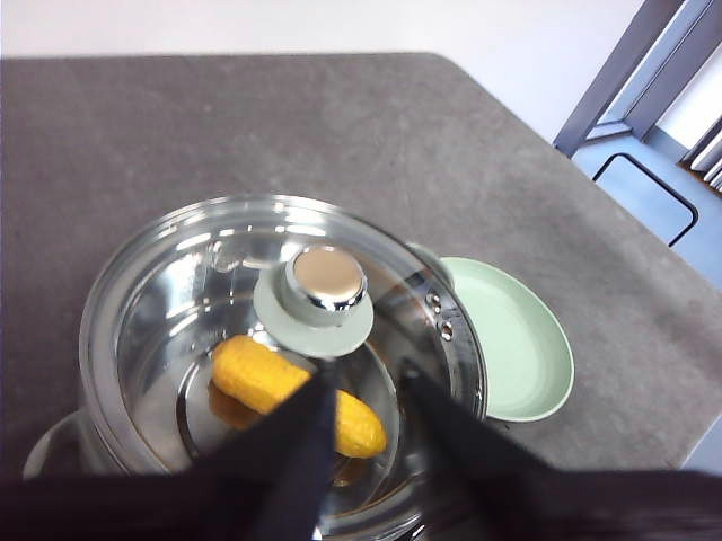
**How far ahead, along the approach direction, is the corn near (254, 372) from the gripper fingers?**
Around 18.8 centimeters forward.

**Which way is the corn near (254, 372) from the fingertips, left or right, and how far?**
That's 7.8 centimeters left.

